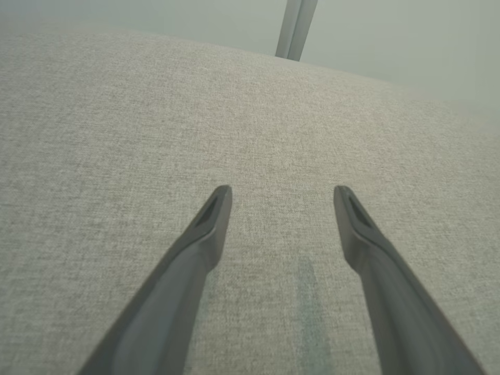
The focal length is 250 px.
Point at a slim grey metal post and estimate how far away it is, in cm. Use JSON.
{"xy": [296, 28], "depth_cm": 62.5}
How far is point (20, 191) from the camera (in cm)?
11.9
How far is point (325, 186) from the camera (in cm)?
17.0
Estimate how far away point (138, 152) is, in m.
0.153
